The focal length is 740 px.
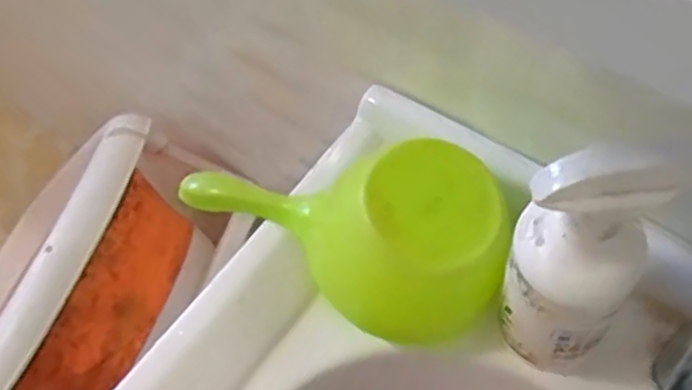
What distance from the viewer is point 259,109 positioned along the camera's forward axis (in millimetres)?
787

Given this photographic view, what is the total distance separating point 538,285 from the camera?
0.388m

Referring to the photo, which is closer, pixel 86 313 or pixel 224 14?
pixel 224 14

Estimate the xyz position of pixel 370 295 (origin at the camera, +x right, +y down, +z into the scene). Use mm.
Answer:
(16, 64, 469)

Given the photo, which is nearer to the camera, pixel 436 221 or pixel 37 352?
pixel 436 221

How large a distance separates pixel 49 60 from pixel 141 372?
1065 millimetres

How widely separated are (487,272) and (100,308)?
0.494 m

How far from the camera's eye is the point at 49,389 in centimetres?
78.1

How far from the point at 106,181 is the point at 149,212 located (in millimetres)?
95

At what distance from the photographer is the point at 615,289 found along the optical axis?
37.8cm

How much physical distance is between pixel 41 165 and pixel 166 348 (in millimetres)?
1022

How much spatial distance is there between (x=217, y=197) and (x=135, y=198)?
33.6 centimetres

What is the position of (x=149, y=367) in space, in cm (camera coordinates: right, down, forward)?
(-12.6, 11.1, 48.3)

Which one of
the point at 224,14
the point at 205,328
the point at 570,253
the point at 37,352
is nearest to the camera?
the point at 570,253

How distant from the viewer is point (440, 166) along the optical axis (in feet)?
1.506

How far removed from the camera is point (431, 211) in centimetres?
45.3

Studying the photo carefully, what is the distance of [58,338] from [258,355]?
359 millimetres

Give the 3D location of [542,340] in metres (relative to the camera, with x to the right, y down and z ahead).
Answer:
(0.117, 0.086, 0.432)

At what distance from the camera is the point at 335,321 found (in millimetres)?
510

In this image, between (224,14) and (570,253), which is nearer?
(570,253)

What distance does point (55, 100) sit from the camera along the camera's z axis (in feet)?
4.731

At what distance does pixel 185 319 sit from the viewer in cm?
49.6

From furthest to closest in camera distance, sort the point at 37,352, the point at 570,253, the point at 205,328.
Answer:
the point at 37,352, the point at 205,328, the point at 570,253
